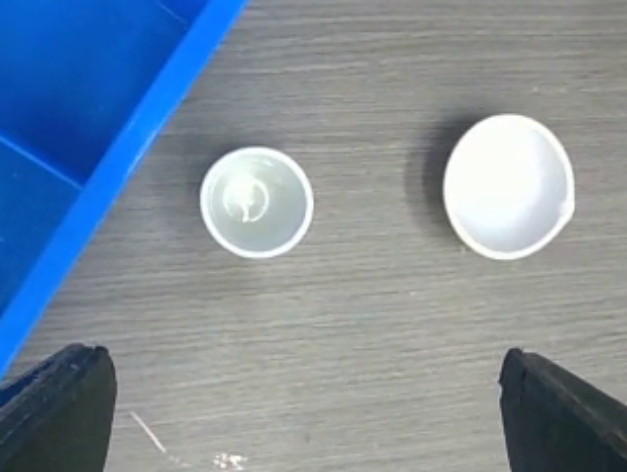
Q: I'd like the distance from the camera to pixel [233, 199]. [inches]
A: 13.3
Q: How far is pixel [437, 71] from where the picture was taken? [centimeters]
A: 37.4
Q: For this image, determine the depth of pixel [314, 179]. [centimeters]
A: 36.5
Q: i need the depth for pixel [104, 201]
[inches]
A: 10.5
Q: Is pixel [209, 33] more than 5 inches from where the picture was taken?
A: Yes
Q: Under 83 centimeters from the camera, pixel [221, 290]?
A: Yes
